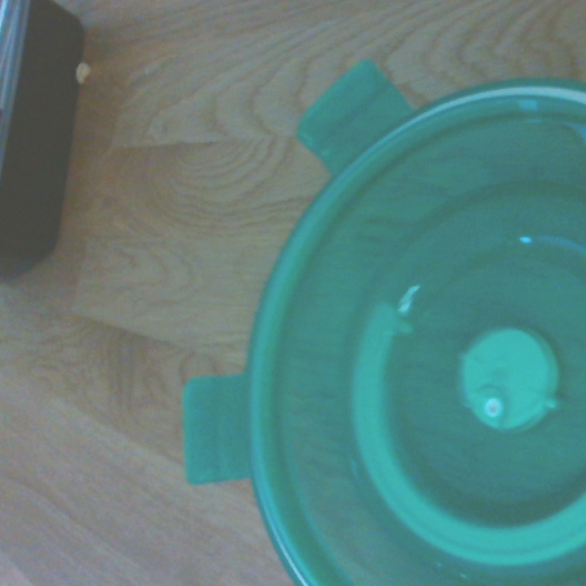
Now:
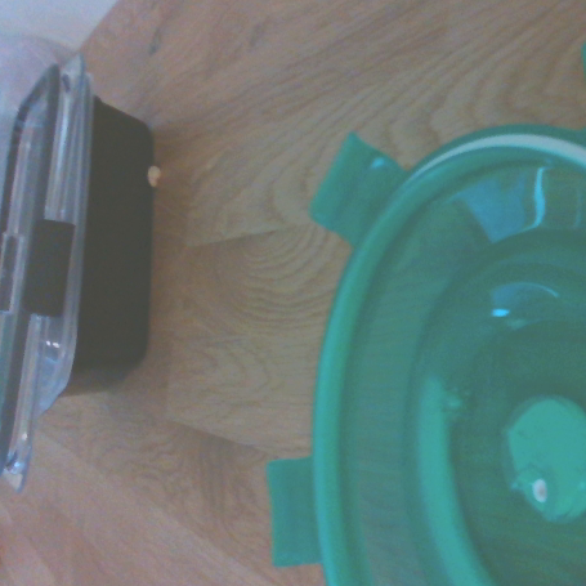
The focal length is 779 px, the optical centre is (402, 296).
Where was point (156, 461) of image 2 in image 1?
[57, 353]
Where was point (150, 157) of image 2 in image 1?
[79, 54]
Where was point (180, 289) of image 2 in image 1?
[102, 188]
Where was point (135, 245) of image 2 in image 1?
[56, 139]
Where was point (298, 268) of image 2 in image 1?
[236, 180]
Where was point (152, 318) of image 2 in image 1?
[66, 214]
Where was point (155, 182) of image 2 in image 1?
[83, 79]
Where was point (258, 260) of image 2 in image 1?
[193, 169]
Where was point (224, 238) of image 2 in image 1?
[158, 144]
